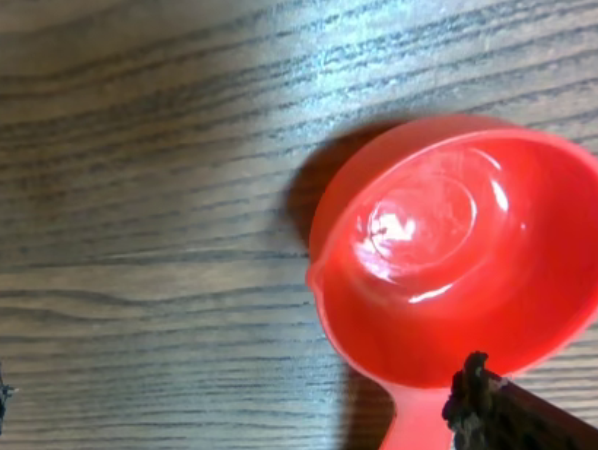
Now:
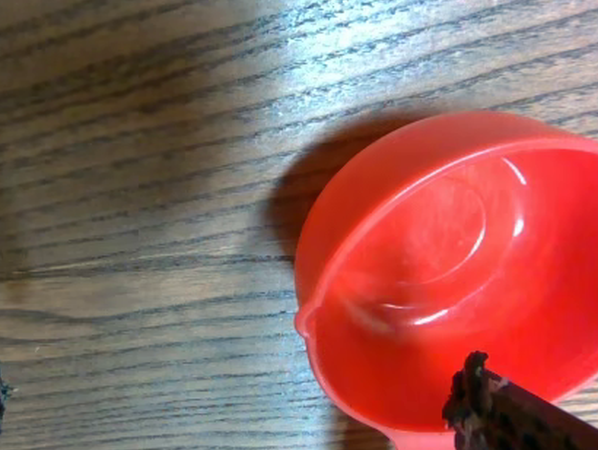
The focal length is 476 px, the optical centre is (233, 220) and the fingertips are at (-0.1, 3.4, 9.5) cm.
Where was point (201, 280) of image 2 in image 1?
[237, 272]
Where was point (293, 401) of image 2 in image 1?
[312, 384]
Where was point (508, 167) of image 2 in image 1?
[487, 161]
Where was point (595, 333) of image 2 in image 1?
[566, 307]
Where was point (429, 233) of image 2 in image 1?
[426, 221]
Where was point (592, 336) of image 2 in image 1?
[564, 310]
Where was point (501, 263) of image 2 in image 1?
[489, 249]
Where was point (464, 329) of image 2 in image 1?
[458, 306]
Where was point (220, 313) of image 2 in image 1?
[252, 301]
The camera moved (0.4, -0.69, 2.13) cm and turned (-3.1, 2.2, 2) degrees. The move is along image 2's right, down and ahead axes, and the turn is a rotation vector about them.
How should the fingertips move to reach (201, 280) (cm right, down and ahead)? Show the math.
Same point in image 1: (237, 272)
Lens distortion: small
With the camera's turn undone = (237, 272) rotated by (3.1, -2.2, -2) degrees = (220, 246)
Parallax in y = 246 - 280 = -34 px
Pixels from centre = 246 - 220 = 26 px
Depth = (focal length × move down - pixels from centre × move ahead) / parallax = (476 × (-0.69) - 26 × 2.13) / (-34) = (-328.44 - 55.38) / (-34) = -383.82 / (-34) = 11.3 cm
Right of the camera = (x - centre x) × depth / focal length = (201 - 233) × 11.3 / 476 = -0.8 cm
Down from the camera = (y - centre y) × depth / focal length = (280 - 220) × 11.3 / 476 = 1.4 cm
Offset = (right, down, depth) - fingertips = (-0.8, 1.4, 11.3) - (-0.1, 3.4, 9.5) = (-0.7, -2.0, 1.8) cm
Between the fingers? no
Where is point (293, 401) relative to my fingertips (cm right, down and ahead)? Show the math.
Same point in image 1: (312, 384)
Lens distortion: small
With the camera's turn undone = (312, 384) rotated by (3.1, -2.2, -2) degrees = (297, 352)
Parallax in y = 352 - 401 = -49 px
Pixels from centre = 352 - 220 = 132 px
Depth = (focal length × move down - pixels from centre × move ahead) / parallax = (476 × (-0.69) - 132 × 2.13) / (-49) = (-328.44 - 281.16) / (-49) = -609.6 / (-49) = 12.4 cm
Right of the camera = (x - centre x) × depth / focal length = (293 - 233) × 12.4 / 476 = 1.6 cm
Down from the camera = (y - centre y) × depth / focal length = (401 - 220) × 12.4 / 476 = 4.7 cm
Offset = (right, down, depth) - fingertips = (1.6, 4.7, 12.4) - (-0.1, 3.4, 9.5) = (1.7, 1.3, 2.9) cm
Between the fingers? no
